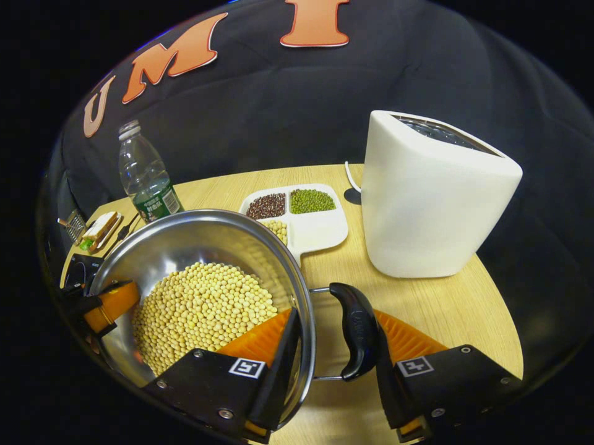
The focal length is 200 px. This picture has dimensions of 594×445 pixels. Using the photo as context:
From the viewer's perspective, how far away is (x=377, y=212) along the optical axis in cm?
16.7

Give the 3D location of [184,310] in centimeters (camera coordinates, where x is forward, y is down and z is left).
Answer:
(16.8, 10.4, 12.6)

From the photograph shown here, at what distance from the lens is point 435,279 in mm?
167

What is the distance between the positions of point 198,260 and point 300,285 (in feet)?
0.498

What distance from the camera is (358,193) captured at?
1.063ft

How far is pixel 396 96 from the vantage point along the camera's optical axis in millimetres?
319

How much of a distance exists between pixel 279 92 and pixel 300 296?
446mm

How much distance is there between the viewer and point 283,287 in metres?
0.166

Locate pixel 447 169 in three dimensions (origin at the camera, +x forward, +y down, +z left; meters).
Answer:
(0.092, -0.039, -0.090)

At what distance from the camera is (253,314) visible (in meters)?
0.164

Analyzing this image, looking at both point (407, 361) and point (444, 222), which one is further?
point (444, 222)

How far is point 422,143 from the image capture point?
0.093 meters

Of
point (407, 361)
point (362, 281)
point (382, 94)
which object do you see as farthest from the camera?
point (382, 94)

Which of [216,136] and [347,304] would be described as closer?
[347,304]

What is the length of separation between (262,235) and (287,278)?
4.9cm

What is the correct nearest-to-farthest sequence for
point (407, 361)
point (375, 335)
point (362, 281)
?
point (407, 361) → point (375, 335) → point (362, 281)

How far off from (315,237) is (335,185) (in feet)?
0.549

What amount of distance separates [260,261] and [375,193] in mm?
136

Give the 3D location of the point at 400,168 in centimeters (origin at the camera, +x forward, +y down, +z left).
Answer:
(11.5, -4.2, -6.8)

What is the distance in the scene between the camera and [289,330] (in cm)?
10.4

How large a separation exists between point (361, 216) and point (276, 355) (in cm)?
23.6

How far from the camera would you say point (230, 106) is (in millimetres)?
377

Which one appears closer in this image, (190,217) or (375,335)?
(375,335)
